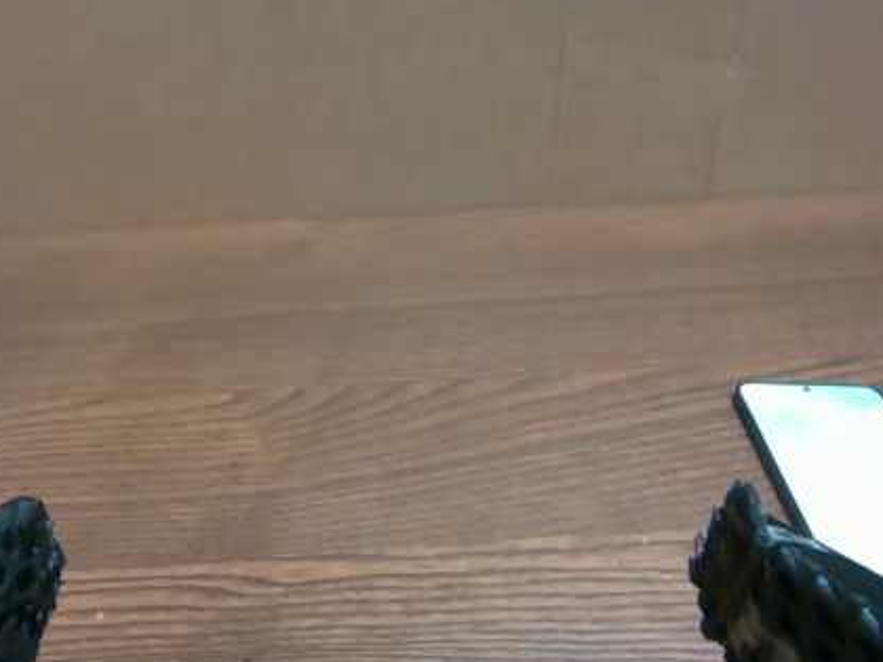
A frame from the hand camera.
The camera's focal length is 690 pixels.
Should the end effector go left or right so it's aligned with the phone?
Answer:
Right.
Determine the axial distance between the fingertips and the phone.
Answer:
16.5 cm.
